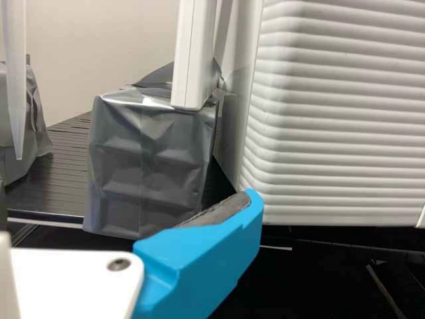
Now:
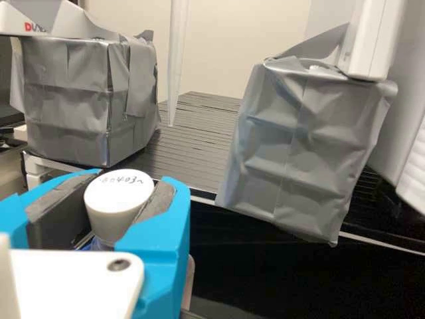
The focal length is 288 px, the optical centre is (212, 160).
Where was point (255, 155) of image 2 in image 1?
[112, 180]
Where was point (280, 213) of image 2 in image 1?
[144, 231]
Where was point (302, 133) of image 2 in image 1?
[147, 157]
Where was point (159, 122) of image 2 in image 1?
[48, 146]
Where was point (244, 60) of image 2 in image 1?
hidden
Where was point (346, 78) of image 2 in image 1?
[173, 108]
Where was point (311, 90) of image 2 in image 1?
[147, 118]
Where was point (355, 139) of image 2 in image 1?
[191, 159]
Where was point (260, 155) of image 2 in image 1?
[116, 180]
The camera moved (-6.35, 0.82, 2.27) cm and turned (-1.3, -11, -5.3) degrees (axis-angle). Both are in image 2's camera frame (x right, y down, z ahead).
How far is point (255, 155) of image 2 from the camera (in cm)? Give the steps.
Same point in image 1: (112, 180)
Lens distortion: small
With the camera's turn undone = (112, 180) rotated by (1.3, 11, 5.3) degrees = (170, 166)
Parallax in x = 170 - 255 = -85 px
Pixels from centre = 170 - 212 = -42 px
Depth = (focal length * move right - pixels from centre * move ahead) / parallax = (288 * (-6.35) - (-42) * 2.27) / (-85) = (-1828.8 - (-95.34)) / (-85) = -1733.46 / (-85) = 20.4 cm
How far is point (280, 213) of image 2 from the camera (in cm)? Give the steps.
Same point in image 1: (144, 231)
Lens distortion: small
With the camera's turn undone = (144, 231) rotated by (1.3, 11, 5.3) degrees = (195, 218)
Parallax in x = 195 - 280 = -85 px
Pixels from centre = 195 - 212 = -17 px
Depth = (focal length * move right - pixels from centre * move ahead) / parallax = (288 * (-6.35) - (-17) * 2.27) / (-85) = (-1828.8 - (-38.59)) / (-85) = -1790.21 / (-85) = 21.1 cm
